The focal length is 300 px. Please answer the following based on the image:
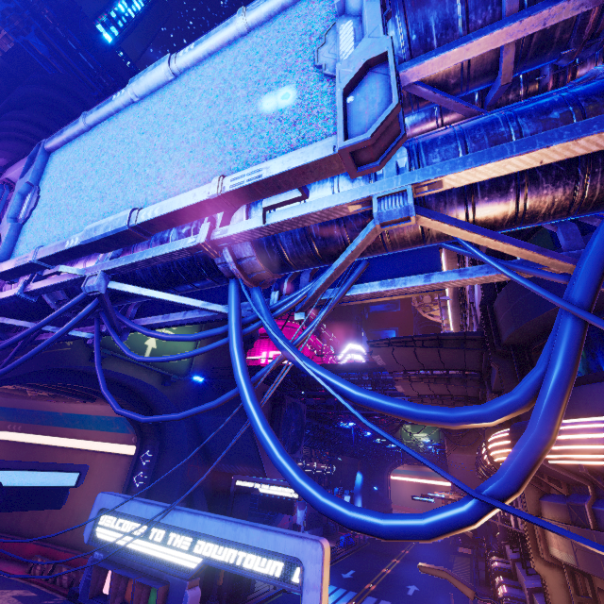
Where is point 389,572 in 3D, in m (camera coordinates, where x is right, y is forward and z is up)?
(8.71, 30.12, -26.97)

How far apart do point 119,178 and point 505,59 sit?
5.64 meters

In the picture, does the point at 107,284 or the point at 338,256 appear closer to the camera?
the point at 338,256

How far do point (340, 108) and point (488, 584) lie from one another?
4225cm

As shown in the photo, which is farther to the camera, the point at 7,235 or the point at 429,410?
the point at 7,235

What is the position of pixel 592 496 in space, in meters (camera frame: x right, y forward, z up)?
(5.41, 5.62, -3.63)

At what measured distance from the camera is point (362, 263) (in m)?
5.04

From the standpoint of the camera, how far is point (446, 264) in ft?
44.3

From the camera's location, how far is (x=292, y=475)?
10.3 feet

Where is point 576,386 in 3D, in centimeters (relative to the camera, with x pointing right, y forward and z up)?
(583, 643, -180)

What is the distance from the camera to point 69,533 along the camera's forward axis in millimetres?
22797

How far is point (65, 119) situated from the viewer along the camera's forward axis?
49.4ft

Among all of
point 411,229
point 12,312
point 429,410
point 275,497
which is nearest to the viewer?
point 429,410

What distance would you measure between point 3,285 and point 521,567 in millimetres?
20938

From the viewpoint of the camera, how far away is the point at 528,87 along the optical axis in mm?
5164

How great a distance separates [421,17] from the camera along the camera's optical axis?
4043 mm

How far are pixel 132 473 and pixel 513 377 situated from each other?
84.1 feet

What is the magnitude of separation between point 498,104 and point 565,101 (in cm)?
301

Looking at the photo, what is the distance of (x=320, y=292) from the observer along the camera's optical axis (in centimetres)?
461

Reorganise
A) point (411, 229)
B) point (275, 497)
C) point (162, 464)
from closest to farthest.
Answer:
point (411, 229), point (275, 497), point (162, 464)

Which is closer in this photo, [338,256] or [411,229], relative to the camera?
[411,229]

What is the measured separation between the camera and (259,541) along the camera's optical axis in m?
4.74

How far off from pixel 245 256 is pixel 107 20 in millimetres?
100254
